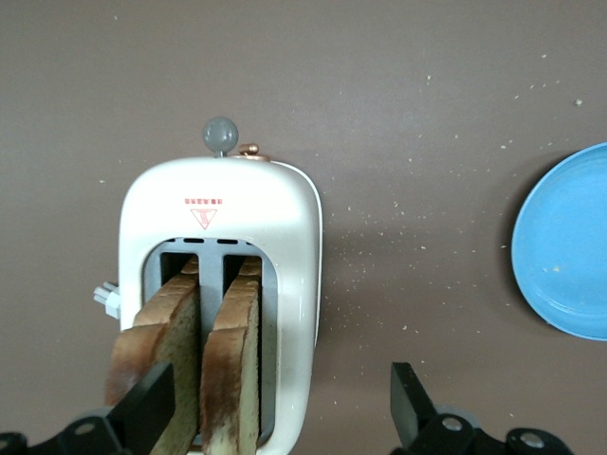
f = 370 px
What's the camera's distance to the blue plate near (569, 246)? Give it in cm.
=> about 37.2 centimetres
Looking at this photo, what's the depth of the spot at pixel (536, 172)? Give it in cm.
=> about 37.0 centimetres
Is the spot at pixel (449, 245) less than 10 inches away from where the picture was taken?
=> no
